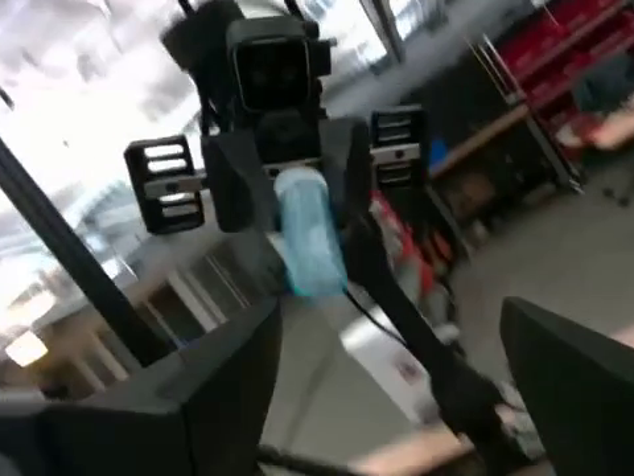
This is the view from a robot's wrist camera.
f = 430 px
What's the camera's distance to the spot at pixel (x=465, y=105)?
About 4.064 meters
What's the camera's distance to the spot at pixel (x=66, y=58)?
About 2.907 meters
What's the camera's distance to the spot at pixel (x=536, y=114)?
About 3.786 meters
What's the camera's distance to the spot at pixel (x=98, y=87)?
About 3.283 meters
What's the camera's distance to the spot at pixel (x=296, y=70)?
About 0.260 meters
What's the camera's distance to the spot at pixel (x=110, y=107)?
About 3.532 meters
